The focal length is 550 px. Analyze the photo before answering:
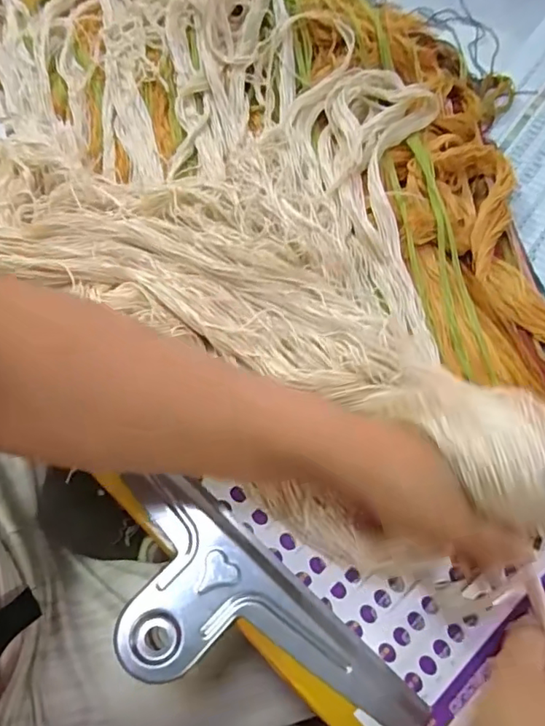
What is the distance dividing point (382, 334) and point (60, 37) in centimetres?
38.6

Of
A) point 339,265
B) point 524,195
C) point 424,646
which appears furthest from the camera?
point 524,195

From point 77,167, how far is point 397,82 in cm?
26.6

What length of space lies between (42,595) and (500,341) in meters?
0.43

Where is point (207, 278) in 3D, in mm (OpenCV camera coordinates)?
(-46, -57, 394)

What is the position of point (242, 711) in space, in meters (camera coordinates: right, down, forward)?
(-0.024, 0.279, 0.414)

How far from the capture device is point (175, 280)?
0.39 metres

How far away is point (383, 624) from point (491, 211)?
0.32 metres

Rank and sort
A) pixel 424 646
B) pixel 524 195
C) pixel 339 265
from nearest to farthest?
1. pixel 424 646
2. pixel 339 265
3. pixel 524 195

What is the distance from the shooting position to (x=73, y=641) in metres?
0.43

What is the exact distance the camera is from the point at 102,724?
401mm

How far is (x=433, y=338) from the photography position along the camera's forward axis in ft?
1.27

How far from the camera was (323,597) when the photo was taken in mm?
343

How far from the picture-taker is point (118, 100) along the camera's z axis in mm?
477

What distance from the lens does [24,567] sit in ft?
1.40

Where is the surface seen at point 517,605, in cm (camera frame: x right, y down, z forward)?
(15.7, 15.7, 34.2)

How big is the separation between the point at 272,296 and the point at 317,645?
0.23 meters

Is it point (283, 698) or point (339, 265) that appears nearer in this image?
point (339, 265)

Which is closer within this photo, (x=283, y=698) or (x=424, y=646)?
(x=424, y=646)

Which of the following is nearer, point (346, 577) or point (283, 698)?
point (346, 577)

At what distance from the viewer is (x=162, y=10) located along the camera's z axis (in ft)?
1.63

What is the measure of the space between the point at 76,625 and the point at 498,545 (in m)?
0.35

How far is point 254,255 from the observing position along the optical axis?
389mm
